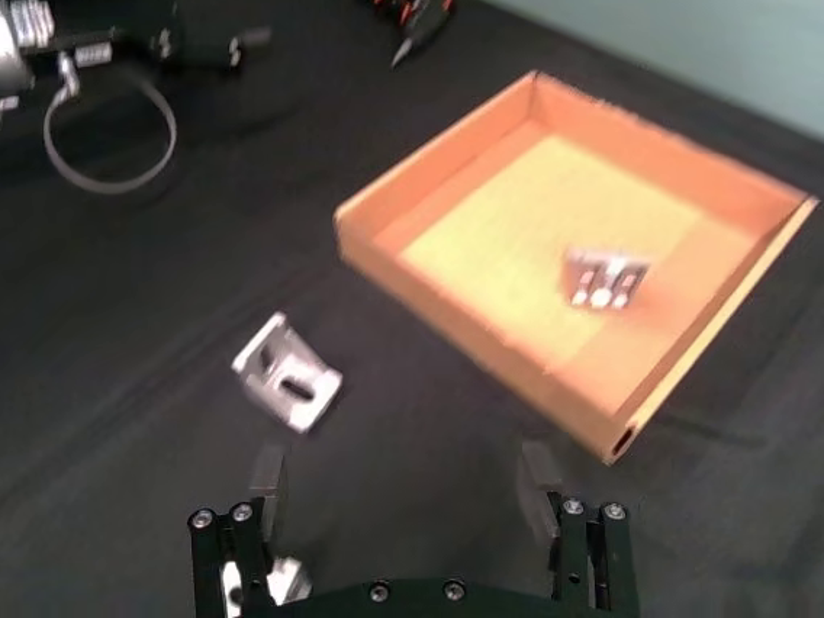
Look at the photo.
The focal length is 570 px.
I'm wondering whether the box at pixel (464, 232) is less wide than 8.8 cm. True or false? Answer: False.
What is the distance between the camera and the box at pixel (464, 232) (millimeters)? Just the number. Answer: 380
